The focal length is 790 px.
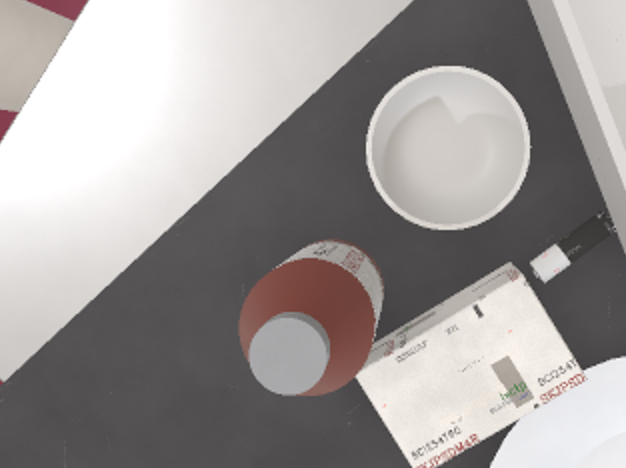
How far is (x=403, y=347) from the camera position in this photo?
408 millimetres

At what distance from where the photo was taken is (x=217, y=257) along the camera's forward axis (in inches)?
18.62

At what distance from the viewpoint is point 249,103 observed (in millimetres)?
463

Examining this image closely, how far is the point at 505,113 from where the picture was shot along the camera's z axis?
427 millimetres
